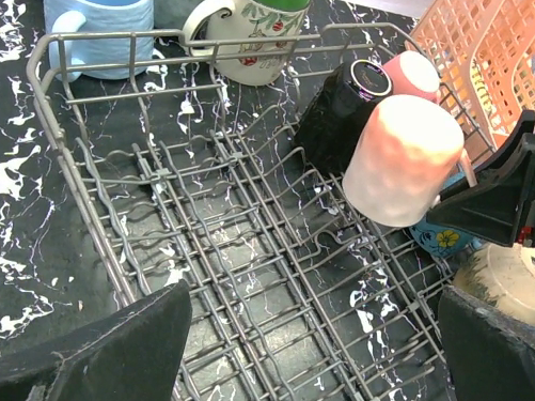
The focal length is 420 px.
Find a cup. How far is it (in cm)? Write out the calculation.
Location: (253, 11)
Opposite edges: (202, 3), (284, 37)
Size in the image = sqrt((284 - 202)^2 + (37 - 3)^2) = 89 px
Physical size ≈ 9.1 cm
Distance from the camera = focal length * physical size / size in the image = 420 * 9.1 / 89 = 42.9 cm
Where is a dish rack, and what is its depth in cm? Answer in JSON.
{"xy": [312, 388], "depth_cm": 38.7}
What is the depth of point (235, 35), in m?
0.455
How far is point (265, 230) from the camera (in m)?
0.424
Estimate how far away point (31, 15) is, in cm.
43.4
